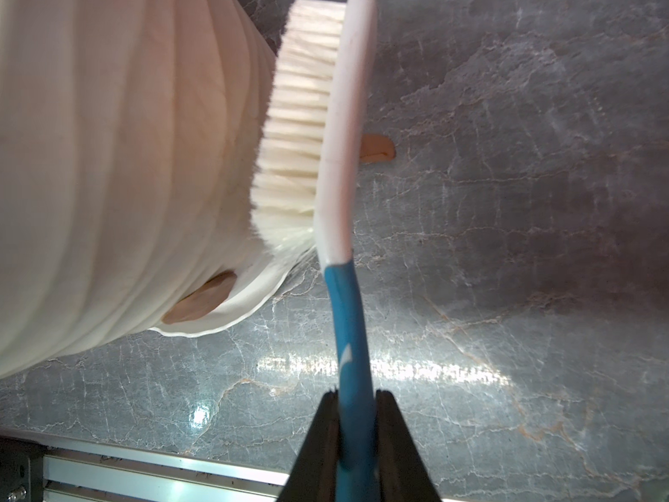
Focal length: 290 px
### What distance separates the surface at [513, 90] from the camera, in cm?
17.6cm

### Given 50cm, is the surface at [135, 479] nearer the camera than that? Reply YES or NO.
YES

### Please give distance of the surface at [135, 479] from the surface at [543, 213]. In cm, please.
37.7cm

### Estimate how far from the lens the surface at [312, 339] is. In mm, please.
216mm

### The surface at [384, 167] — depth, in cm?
20.0cm

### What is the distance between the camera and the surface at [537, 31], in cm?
17.2cm

